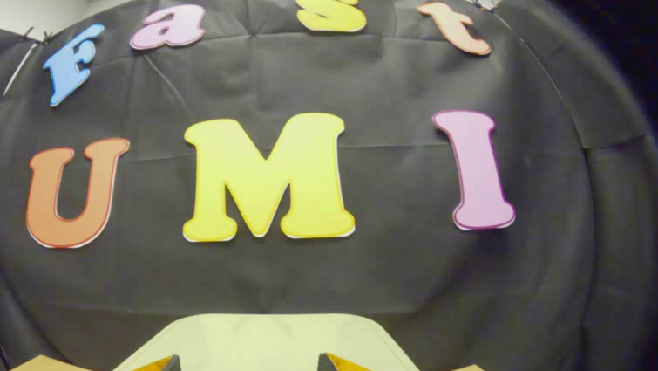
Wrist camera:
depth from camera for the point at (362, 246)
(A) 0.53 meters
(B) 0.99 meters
(A)
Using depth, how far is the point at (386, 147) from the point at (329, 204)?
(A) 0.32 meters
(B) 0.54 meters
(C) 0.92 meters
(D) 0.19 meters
(D)
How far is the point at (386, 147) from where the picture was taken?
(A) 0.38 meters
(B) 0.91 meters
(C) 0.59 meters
(C)
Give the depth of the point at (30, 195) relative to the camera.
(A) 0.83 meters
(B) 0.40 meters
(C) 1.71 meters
(B)
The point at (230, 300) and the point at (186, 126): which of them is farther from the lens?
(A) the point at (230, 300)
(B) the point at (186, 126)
(B)
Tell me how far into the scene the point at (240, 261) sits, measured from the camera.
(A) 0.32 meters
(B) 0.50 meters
(B)
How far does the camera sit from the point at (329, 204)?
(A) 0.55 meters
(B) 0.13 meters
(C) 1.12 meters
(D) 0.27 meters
(A)
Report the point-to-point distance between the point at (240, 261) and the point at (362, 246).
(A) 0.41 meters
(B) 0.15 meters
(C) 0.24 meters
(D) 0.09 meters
(C)
